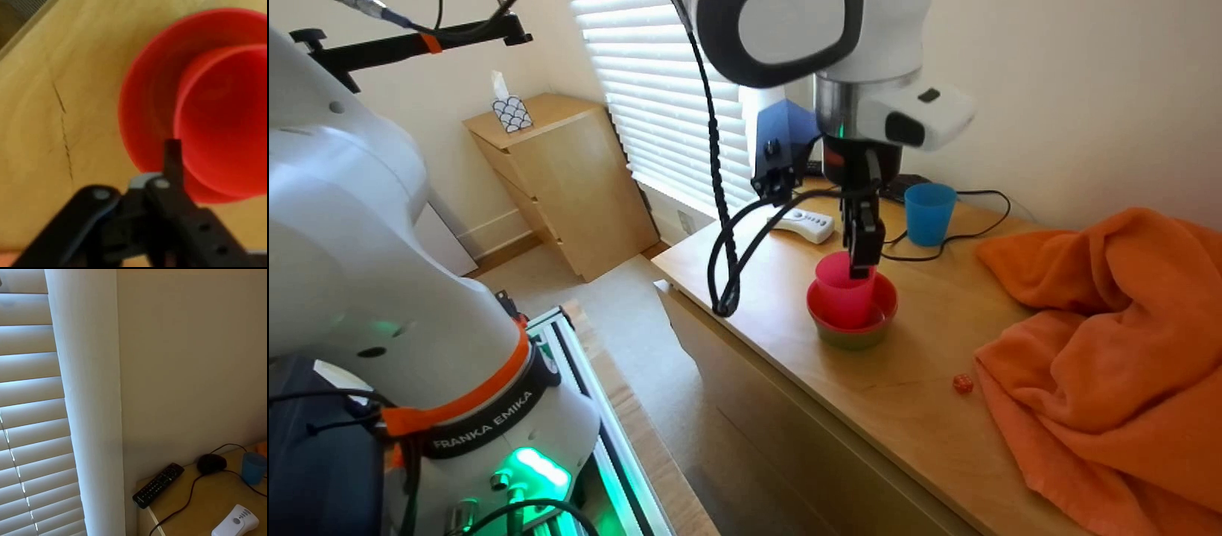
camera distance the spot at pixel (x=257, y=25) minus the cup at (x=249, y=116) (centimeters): -5
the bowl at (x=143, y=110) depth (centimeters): 23
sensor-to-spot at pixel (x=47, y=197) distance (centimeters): 30
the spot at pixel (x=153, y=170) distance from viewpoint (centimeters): 23
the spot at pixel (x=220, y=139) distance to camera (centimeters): 25
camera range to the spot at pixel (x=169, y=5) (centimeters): 25
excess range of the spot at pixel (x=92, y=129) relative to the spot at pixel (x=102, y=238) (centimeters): 17
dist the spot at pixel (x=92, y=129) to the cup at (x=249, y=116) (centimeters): 11
